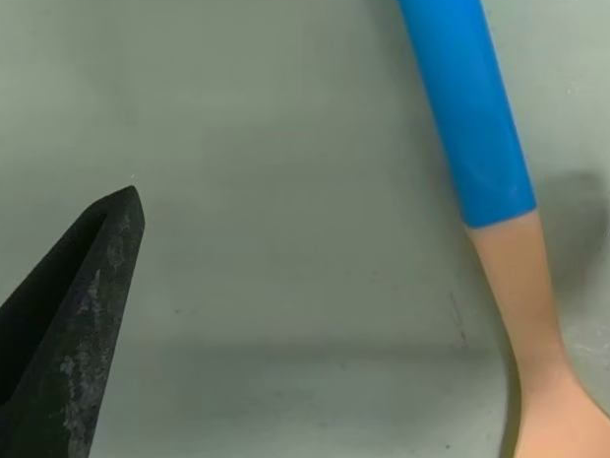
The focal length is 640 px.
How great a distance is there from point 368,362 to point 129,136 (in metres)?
0.074

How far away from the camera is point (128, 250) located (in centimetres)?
11.7

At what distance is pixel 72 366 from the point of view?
8.8 cm

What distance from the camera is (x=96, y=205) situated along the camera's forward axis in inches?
4.45

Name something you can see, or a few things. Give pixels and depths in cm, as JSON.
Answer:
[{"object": "spoon", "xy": [451, 52], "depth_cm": 11.8}]

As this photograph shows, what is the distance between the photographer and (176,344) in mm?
147

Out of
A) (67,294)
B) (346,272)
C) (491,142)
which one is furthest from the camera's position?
(346,272)

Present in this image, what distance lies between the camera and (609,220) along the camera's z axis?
135mm

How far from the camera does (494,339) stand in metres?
0.141

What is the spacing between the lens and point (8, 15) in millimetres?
140

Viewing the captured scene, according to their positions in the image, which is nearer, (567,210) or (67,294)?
(67,294)

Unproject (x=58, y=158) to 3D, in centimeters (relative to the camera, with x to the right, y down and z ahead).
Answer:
(-5.5, -1.6, 14.4)

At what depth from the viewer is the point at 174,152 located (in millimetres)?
141

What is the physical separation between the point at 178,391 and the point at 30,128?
68 mm

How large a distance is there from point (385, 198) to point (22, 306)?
7.7cm

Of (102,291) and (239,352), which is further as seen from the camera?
(239,352)

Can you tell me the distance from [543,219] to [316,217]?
0.163 ft

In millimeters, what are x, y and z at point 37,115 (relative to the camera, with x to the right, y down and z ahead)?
(-59, -25, 143)
